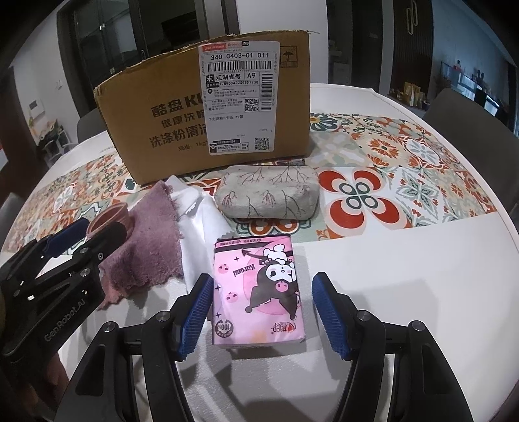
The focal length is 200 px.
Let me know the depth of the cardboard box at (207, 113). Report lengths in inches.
6.9
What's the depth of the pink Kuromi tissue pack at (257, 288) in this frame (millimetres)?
110
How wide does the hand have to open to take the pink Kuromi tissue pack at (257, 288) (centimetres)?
4.9
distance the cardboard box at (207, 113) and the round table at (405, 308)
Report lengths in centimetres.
24.5
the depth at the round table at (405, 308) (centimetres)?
11.1
